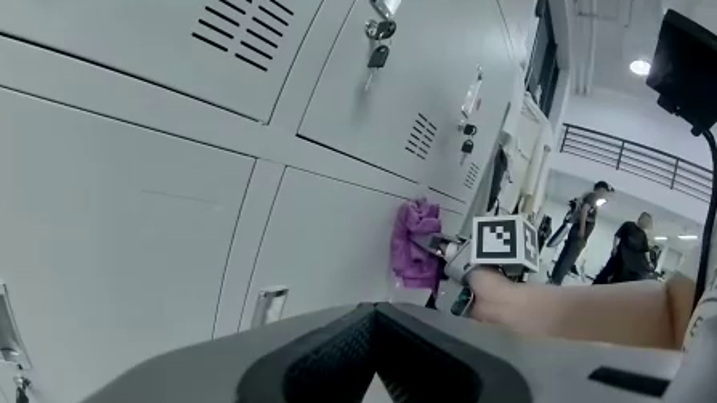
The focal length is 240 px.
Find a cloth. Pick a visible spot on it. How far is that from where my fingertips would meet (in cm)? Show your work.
Where the fingertips would meet: at (389, 297), depth ≈ 11.0 cm
Cloth: at (416, 268), depth ≈ 39.8 cm
Ahead = object depth - fingertip depth = 39.8 - 11.0 = 28.8 cm
Right of the fingertips ≈ 6.6 cm
Down from the fingertips ≈ 8.8 cm
Total distance = √(ahead² + right² + down²) = √(28.8² + 6.6² + 8.8²) = 30.8 cm
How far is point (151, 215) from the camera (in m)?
0.151
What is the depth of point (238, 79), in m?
0.171
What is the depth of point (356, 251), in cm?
35.5
